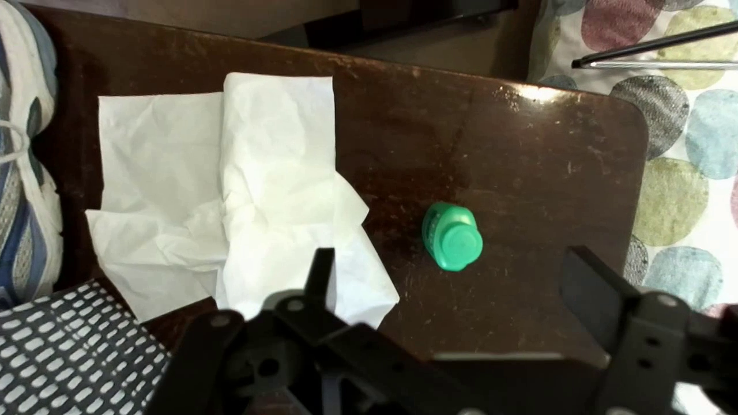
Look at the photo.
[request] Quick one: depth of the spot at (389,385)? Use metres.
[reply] about 0.079 m
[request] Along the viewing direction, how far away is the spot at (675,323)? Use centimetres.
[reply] about 10.2 cm
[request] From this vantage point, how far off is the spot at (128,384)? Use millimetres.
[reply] about 282 mm
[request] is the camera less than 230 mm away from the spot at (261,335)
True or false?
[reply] true
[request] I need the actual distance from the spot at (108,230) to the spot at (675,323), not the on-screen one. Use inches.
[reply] about 13.0 in
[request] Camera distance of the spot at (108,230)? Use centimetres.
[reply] about 30.2 cm
